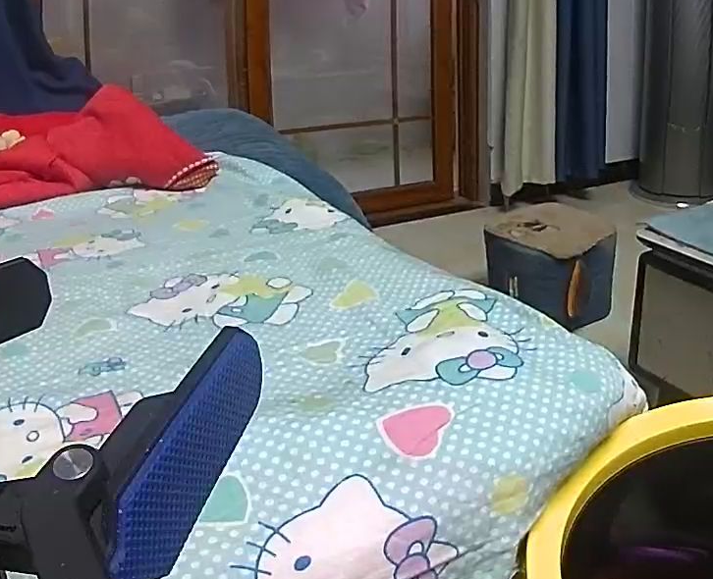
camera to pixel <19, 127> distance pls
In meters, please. 0.74 m
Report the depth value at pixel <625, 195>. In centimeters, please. 230 cm
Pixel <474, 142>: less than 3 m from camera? Yes
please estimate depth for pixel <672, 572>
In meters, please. 0.39 m
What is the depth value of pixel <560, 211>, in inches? 61 in
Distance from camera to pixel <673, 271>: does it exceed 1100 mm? No
